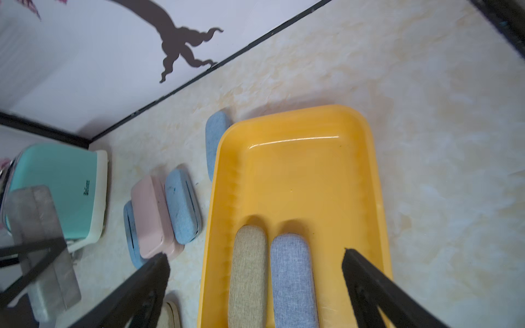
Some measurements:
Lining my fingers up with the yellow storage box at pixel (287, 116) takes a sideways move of 4.9 cm right.
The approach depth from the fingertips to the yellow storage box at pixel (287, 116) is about 25.2 cm.
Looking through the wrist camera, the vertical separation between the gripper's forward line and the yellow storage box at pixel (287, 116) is 0.8 cm up.
